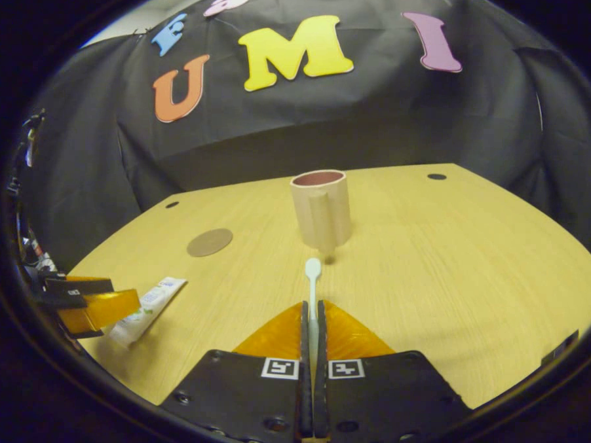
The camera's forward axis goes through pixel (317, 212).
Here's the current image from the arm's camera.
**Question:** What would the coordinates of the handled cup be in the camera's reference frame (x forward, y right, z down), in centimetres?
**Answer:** 24.1, 0.5, -0.6

